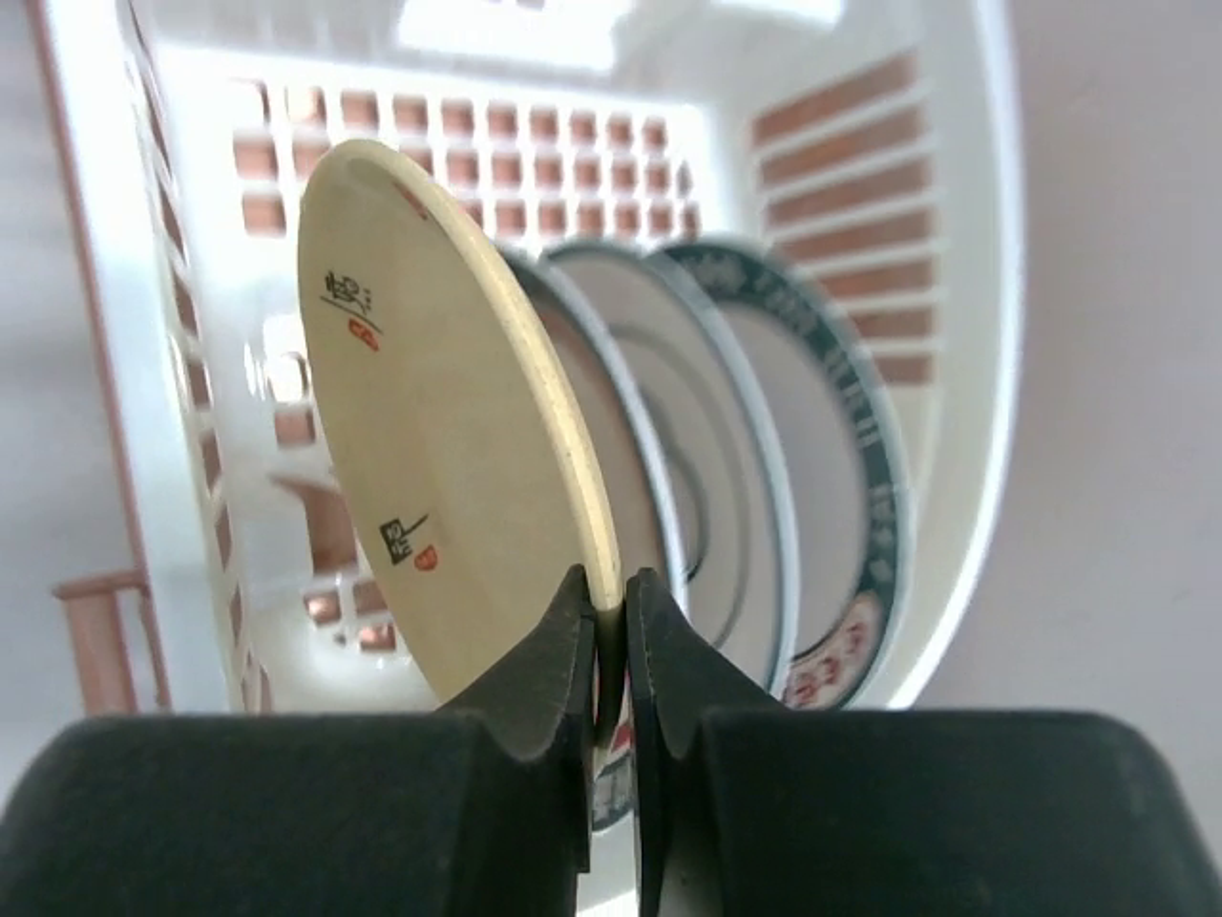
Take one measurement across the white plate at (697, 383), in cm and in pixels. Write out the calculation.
Actual span ~ 13.3 cm
Edge pixels: (624, 249), (788, 662)
Span in pixels = sqrt((788 - 624)**2 + (662 - 249)**2) = 444 px
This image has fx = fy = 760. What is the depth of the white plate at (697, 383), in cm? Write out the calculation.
Distance = focal length * actual span / span in pixels = 760 * 13.3 / 444 = 22.8 cm
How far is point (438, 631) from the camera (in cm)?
21.1
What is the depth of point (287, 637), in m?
0.311
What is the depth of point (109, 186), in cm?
15.3
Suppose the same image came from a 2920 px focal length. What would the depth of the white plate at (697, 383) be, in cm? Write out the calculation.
Distance = focal length * actual span / span in pixels = 2920 * 13.3 / 444 = 87.5 cm
